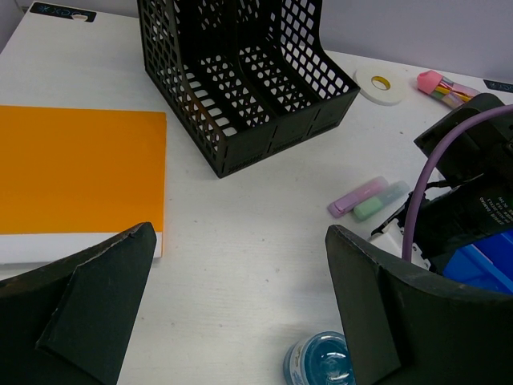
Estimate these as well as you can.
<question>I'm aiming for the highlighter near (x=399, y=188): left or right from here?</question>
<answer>For the highlighter near (x=399, y=188), it's right.</answer>
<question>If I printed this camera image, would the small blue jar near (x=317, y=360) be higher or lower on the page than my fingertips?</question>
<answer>The small blue jar near (x=317, y=360) is lower in the camera image.</answer>
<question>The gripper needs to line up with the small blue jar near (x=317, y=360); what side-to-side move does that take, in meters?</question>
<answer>About 0.069m right.</answer>
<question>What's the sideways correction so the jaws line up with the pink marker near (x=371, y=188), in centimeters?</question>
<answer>19.4cm right.</answer>
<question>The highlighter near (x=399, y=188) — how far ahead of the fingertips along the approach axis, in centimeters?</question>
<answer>Roughly 25.1cm ahead of the tips.</answer>
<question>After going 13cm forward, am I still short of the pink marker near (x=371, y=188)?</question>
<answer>Yes</answer>
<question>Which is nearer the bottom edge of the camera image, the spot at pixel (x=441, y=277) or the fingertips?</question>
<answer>The spot at pixel (x=441, y=277) is nearer the bottom of the camera image than the fingertips.</answer>
